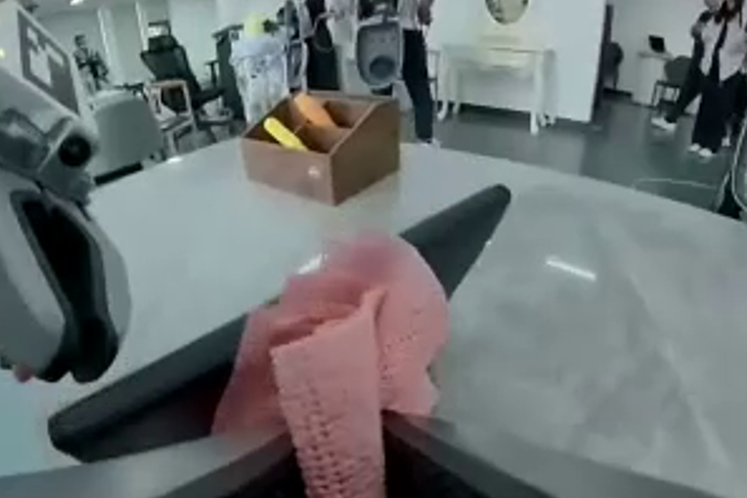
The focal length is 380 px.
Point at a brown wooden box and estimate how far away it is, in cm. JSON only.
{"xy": [345, 159], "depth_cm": 48.6}
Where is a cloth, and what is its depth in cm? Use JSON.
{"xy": [340, 350], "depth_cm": 8.5}
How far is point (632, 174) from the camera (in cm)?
252.7
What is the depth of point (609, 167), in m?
2.670
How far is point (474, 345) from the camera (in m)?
0.286
